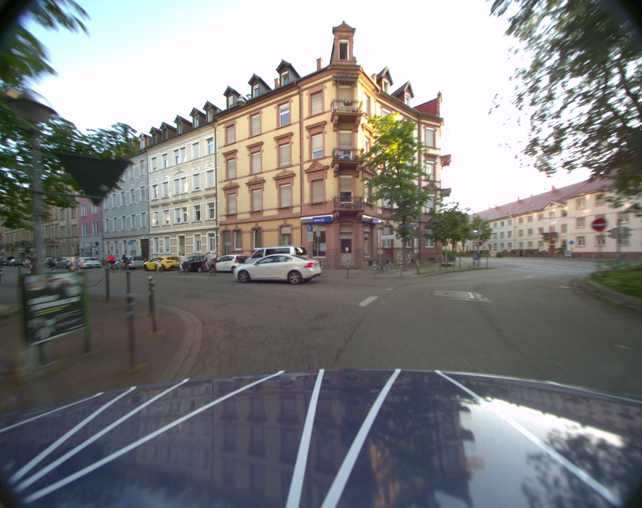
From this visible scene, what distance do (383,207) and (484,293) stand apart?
13.8 meters

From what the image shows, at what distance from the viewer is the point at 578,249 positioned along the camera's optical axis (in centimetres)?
3622

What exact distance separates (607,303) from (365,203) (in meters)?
14.1

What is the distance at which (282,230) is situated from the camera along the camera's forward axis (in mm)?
20597

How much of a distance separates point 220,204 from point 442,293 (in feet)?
74.6

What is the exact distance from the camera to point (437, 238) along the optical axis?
20.2 m

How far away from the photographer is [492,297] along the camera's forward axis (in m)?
7.93

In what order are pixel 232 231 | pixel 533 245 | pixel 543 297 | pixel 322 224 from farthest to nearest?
pixel 533 245, pixel 232 231, pixel 322 224, pixel 543 297

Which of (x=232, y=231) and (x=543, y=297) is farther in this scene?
(x=232, y=231)

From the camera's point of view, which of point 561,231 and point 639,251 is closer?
point 639,251

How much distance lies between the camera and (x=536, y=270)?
714 inches

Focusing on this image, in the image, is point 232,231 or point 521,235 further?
point 521,235

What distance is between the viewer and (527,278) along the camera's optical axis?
1304 cm

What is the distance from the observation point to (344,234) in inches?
722

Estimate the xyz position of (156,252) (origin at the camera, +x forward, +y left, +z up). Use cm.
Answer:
(2998, 2200, 47)

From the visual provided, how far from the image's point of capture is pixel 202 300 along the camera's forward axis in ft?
26.5

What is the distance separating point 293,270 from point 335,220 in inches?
330

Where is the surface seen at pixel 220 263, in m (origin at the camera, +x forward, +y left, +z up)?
(18.12, 8.21, -0.57)

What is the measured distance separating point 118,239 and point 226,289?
3583cm

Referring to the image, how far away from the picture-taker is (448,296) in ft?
26.9

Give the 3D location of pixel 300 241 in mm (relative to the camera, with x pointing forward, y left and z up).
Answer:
(19564, 1882, 1278)

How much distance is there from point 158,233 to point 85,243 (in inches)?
911

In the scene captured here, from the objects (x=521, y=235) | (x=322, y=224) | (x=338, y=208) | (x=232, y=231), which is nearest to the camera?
(x=338, y=208)
